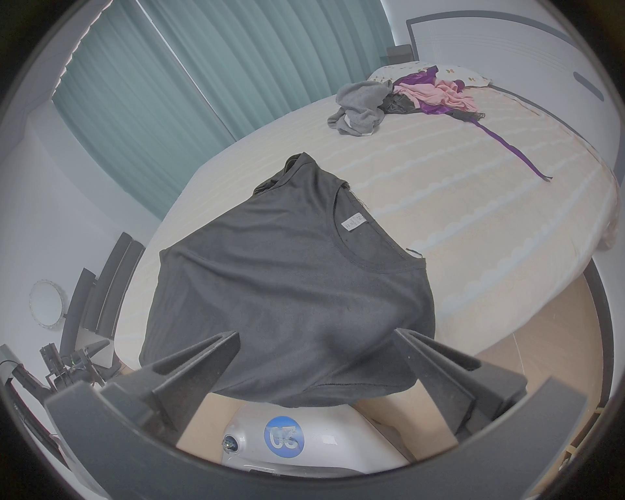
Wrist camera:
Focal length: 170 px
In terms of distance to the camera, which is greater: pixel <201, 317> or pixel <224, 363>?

Pixel <201, 317>.

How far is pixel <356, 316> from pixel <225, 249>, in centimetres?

28.0 cm.

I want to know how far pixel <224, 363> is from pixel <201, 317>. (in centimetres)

24.5 cm.

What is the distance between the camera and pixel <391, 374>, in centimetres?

13.3 cm.

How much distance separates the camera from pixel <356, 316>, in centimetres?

16.9 cm.

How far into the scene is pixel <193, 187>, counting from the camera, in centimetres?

83.8 cm.

